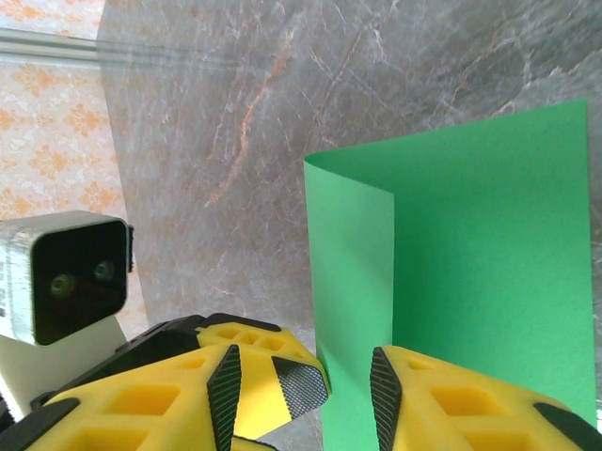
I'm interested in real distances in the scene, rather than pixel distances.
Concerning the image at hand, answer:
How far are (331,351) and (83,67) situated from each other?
0.727 metres

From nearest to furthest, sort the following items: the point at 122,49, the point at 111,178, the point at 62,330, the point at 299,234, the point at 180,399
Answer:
1. the point at 180,399
2. the point at 62,330
3. the point at 299,234
4. the point at 122,49
5. the point at 111,178

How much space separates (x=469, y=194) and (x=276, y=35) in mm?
148

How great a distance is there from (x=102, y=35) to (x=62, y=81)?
149mm

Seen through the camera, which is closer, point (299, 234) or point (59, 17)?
point (299, 234)

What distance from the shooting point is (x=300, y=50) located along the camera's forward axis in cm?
19.0

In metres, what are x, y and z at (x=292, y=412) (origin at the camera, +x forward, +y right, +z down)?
(0.154, -0.005, 0.080)

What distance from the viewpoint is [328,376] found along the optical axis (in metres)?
0.151

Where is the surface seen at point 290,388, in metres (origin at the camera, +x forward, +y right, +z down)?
(0.152, -0.006, 0.069)

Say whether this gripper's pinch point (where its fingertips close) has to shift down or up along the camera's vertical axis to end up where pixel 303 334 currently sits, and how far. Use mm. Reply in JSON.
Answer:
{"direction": "down", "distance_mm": 36}

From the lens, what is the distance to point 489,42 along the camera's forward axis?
0.381 ft

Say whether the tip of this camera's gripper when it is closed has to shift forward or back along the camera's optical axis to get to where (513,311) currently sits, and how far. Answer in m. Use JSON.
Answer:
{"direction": "forward", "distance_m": 0.022}

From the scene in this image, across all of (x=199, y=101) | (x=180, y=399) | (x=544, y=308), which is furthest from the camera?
(x=199, y=101)

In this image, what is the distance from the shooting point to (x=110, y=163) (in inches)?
26.47

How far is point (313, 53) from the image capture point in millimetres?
183

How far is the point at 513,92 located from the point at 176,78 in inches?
11.99

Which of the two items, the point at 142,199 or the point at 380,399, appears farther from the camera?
the point at 142,199

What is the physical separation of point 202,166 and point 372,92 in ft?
0.663

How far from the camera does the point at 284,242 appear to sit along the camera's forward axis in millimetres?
233

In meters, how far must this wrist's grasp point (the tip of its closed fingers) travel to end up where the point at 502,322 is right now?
0.068

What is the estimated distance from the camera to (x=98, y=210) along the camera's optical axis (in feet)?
2.156

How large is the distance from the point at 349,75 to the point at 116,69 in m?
0.484

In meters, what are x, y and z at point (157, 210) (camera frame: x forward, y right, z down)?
(0.462, -0.186, -0.015)

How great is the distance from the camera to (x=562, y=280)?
10.6 centimetres

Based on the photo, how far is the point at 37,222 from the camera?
0.134 meters

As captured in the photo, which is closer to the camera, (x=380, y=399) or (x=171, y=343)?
(x=380, y=399)

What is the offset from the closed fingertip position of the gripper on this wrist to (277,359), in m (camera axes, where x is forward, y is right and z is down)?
(0.057, -0.011, 0.021)
